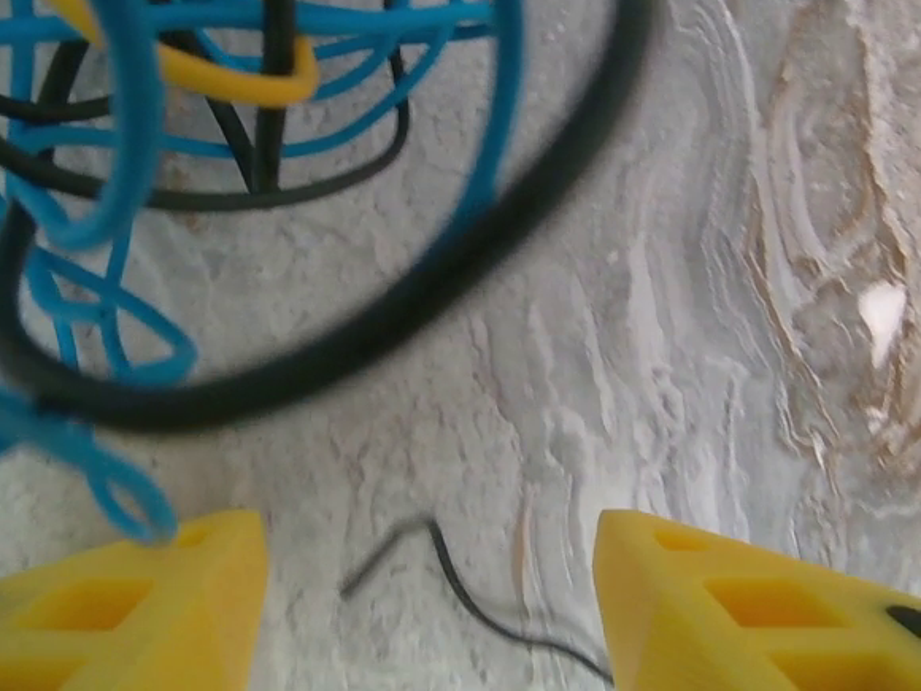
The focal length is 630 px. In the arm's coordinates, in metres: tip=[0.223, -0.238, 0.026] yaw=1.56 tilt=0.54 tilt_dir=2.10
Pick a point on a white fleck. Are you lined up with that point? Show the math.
White fleck: pixel (883, 302)
Where the gripper would land: (393, 507)
Error right in the image ~ 0.132 m
Error up in the image ~ 0.025 m
Image right, in the arm's axes = (cos(yaw), sin(yaw)) = (cos(1.56), sin(1.56)) = (0.011, 1.000)
Image up, in the arm's axes = (-sin(yaw), cos(yaw)) = (-1.000, 0.011)
Move = error right * image right + error up * image up = 0.132 * (0.011, 1.000) + 0.025 * (-1.000, 0.011) = (-0.024, 0.132) m
New position = tip + move = (0.223, -0.238) + (-0.024, 0.132) = (0.199, -0.106) m
Length of the move = sqrt((-0.024)**2 + 0.132**2) = 0.134 m
Lined up (within 0.02 m)? 0.134 >= 0.02, so no
